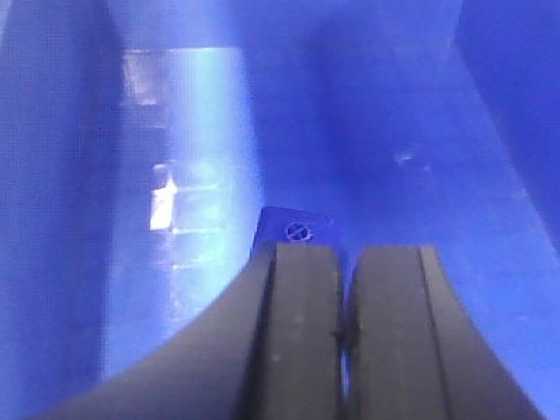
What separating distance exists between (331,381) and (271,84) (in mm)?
476

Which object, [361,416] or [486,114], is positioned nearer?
[361,416]

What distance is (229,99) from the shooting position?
0.54 metres

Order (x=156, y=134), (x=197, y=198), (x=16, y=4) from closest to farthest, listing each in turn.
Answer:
(x=16, y=4)
(x=197, y=198)
(x=156, y=134)

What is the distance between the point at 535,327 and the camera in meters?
0.42

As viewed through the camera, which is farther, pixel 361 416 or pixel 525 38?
pixel 525 38

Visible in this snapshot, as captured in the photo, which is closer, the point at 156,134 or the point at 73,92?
the point at 73,92

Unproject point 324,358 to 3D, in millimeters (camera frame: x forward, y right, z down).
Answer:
(92, 6, 19)

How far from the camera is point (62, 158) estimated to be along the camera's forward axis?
16.55 inches

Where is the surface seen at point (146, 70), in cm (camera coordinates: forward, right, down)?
(55.7, -10.7, -11.1)

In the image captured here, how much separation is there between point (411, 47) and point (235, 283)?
51.1 cm

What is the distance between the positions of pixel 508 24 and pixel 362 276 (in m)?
0.43

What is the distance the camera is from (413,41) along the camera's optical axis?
582mm

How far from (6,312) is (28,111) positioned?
104 mm

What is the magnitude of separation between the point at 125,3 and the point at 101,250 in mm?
206

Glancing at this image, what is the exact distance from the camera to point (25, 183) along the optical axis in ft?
1.13

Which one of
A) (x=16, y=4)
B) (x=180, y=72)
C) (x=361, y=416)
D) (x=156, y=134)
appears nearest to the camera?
(x=361, y=416)

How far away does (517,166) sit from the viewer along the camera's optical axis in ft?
1.60

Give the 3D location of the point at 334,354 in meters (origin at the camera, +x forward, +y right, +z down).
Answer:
(0.093, 0.007, 0.019)

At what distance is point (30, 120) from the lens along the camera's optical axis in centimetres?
35.7

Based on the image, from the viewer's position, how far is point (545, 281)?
0.43 m

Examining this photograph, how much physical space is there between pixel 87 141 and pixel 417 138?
23.7 cm

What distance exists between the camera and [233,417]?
2.84 inches
